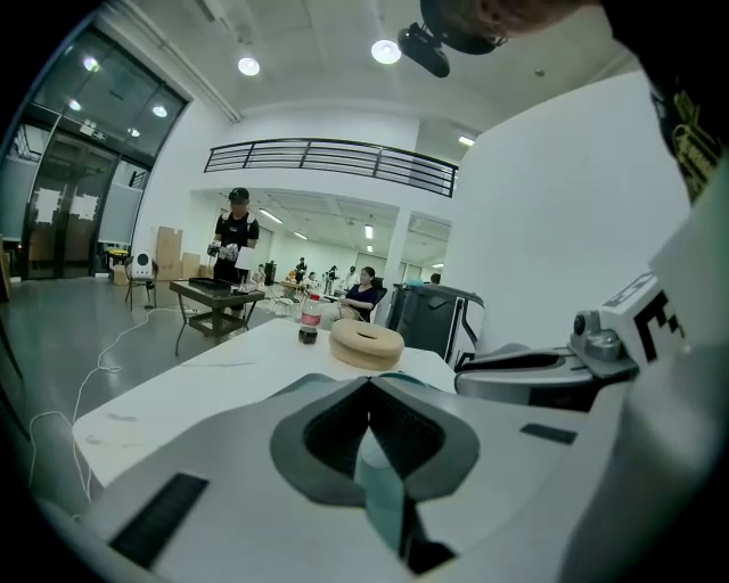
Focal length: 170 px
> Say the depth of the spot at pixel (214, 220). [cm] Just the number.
398.6
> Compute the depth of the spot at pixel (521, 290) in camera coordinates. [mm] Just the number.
1102
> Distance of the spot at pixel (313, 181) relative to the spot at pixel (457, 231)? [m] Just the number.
2.681
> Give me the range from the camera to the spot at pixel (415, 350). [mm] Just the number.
685
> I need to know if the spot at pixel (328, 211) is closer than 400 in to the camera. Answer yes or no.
Yes.
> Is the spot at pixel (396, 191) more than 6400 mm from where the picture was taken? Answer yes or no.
No.
